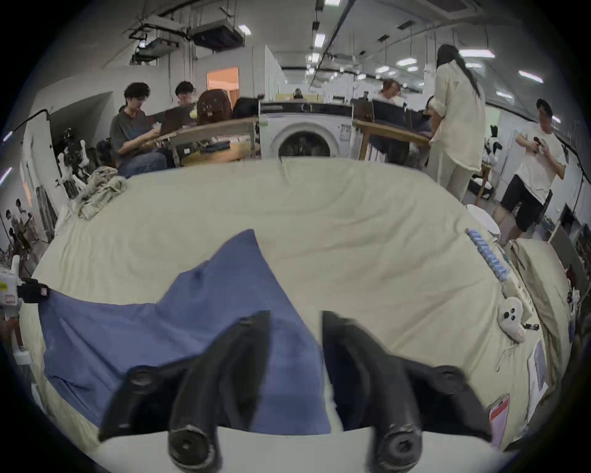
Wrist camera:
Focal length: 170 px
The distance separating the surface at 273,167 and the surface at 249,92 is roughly 5.68 m.
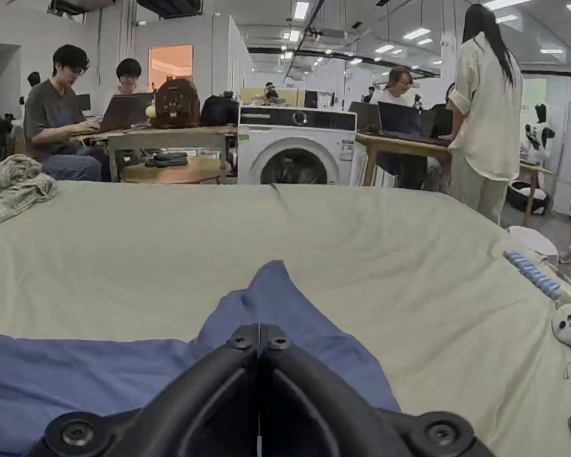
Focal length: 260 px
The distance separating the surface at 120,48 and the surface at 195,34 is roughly 1.74 m.
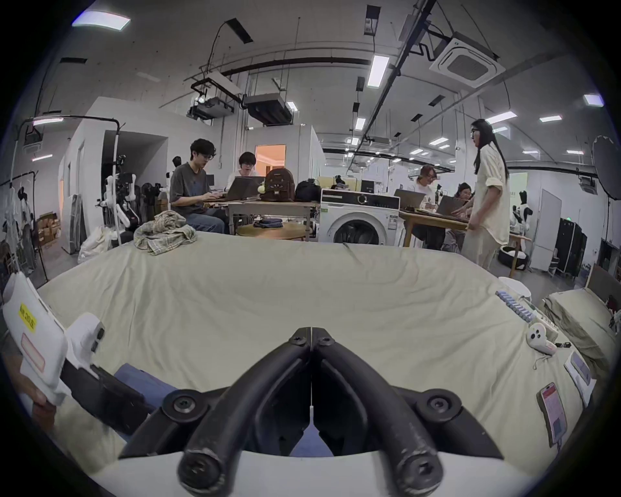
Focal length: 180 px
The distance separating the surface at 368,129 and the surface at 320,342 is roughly 8.03 m.
